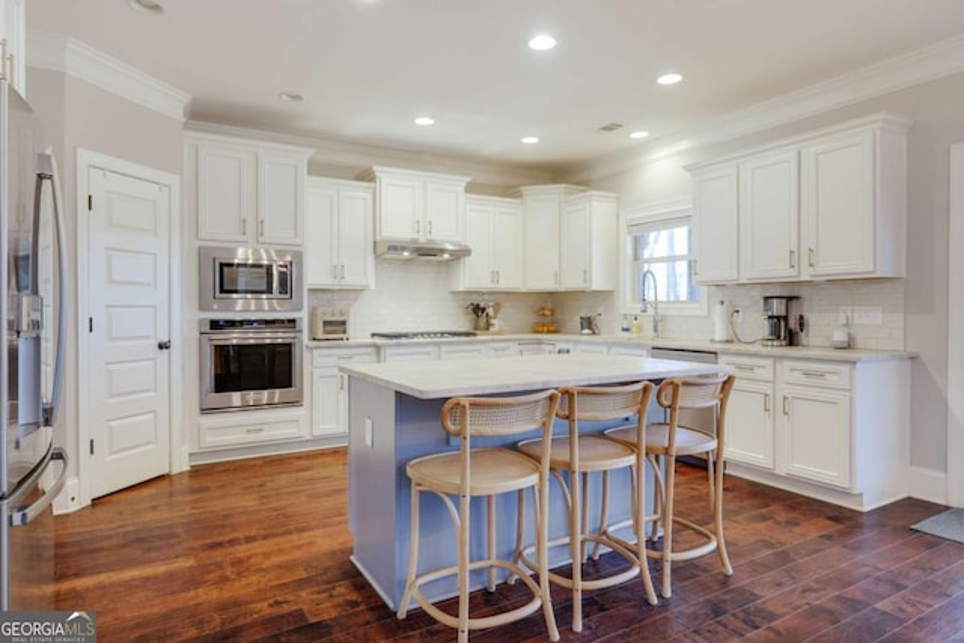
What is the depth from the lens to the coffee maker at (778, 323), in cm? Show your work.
Edges: (780, 295), (780, 345)
Physical span parallel to the image plane ≈ 37.3 cm
Apparent span = 345 - 295 = 50 px
Focal length ≈ 580 px
Distance = focal length × physical span / apparent span = 580 × 37.3 / 50 = 432.7 cm
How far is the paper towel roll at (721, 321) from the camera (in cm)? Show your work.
Edges: (720, 299), (721, 342)
Physical span parallel to the image plane ≈ 34.8 cm
Apparent span = √((721 - 720)² + (342 - 299)²) = 43 px
Distance = focal length × physical span / apparent span = 580 × 34.8 / 43 = 469.4 cm
